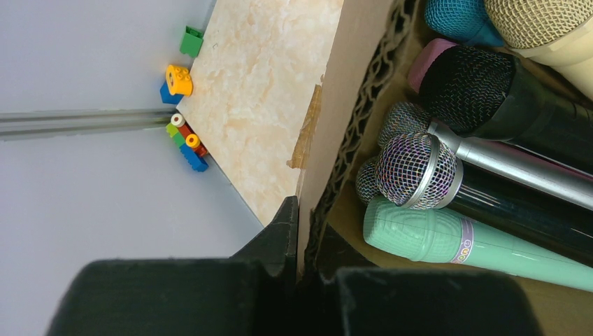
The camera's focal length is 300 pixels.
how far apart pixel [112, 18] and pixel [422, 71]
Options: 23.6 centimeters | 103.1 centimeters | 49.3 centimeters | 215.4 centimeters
49.3 centimeters
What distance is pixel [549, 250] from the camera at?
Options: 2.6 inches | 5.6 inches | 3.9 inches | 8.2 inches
8.2 inches
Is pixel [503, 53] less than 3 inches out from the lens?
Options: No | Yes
No
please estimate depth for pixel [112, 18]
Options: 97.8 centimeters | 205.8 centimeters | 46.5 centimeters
46.5 centimeters
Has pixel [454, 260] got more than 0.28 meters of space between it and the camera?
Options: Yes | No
No
